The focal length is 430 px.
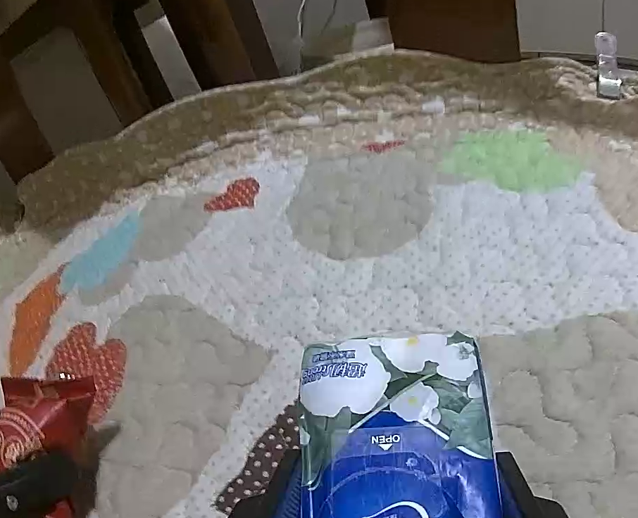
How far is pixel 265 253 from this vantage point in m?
0.245

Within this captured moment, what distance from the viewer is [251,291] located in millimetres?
227

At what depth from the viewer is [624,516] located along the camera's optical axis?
93 millimetres

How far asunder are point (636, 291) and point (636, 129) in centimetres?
16.2

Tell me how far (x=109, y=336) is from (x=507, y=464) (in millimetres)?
232

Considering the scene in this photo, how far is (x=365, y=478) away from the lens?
94 mm

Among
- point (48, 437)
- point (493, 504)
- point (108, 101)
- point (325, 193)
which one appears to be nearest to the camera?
point (493, 504)

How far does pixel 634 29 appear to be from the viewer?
1.058 m

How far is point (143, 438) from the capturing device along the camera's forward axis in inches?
7.14

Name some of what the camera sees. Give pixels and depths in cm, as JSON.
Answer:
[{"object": "red packet", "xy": [41, 419], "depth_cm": 14.8}]

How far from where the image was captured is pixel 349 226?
0.239m

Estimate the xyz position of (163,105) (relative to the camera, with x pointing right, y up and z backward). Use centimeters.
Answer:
(-51.7, 51.8, -130.0)

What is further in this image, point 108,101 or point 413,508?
point 108,101

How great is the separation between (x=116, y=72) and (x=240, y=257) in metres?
0.225

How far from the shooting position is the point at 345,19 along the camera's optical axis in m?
1.365

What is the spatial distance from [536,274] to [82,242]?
380 millimetres

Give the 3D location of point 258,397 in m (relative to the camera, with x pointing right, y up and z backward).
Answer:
(-0.027, -0.058, -0.178)

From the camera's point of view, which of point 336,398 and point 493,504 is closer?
point 493,504
